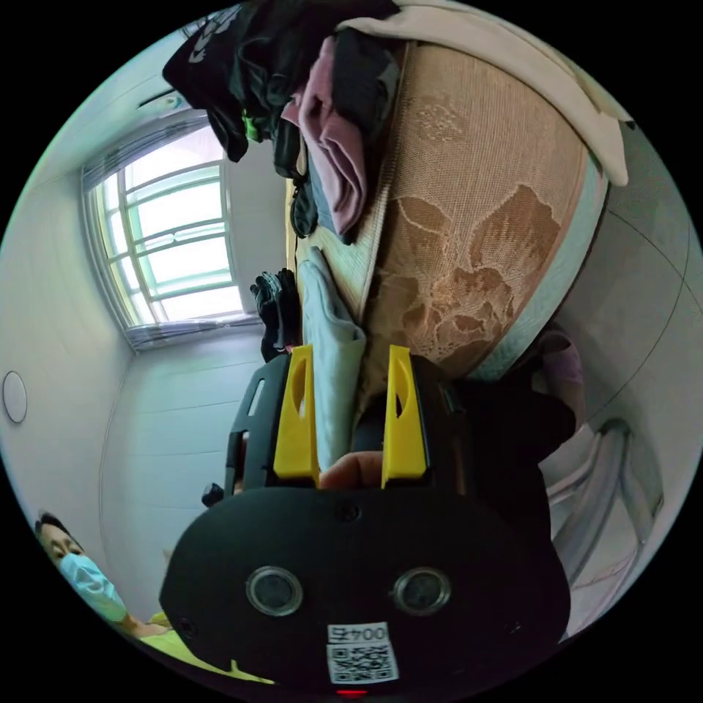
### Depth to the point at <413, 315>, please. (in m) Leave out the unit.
0.148

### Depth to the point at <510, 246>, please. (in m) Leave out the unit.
0.095

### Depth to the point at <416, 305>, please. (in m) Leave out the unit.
0.142

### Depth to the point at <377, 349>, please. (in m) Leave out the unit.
0.186

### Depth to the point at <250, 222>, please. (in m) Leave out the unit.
1.517

